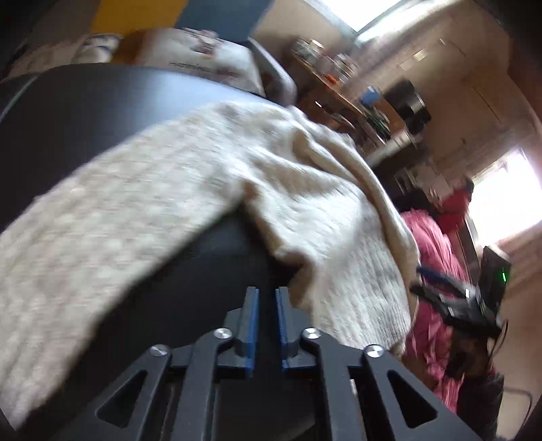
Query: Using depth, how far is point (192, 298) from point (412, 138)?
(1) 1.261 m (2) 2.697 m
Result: (2)
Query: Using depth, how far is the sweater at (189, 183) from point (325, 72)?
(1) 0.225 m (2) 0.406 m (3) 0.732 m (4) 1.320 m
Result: (4)
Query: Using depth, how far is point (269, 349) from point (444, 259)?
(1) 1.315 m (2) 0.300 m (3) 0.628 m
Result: (1)
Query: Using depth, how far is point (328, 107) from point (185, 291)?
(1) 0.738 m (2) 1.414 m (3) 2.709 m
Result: (2)
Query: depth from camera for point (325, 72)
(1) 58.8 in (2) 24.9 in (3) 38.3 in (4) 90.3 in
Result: (3)
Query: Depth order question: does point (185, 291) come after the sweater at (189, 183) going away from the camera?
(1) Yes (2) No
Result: (2)
